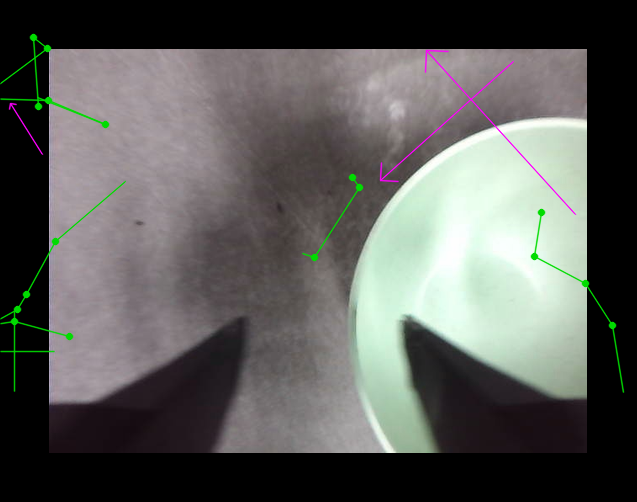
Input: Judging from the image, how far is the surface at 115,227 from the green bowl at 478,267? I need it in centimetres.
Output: 19.8 centimeters
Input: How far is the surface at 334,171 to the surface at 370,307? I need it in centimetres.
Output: 9.2 centimeters
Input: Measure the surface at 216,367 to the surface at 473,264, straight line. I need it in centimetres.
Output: 14.9 centimeters
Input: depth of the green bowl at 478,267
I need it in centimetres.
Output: 20.4 centimeters
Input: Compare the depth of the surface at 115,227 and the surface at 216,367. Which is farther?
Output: the surface at 115,227
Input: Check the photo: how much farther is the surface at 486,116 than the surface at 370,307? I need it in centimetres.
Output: 6.5 centimeters
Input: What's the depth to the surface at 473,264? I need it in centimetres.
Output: 20.4 centimeters
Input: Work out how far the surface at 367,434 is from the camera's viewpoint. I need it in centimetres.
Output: 20.1 centimeters
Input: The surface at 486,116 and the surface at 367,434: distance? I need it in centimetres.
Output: 18.8 centimeters
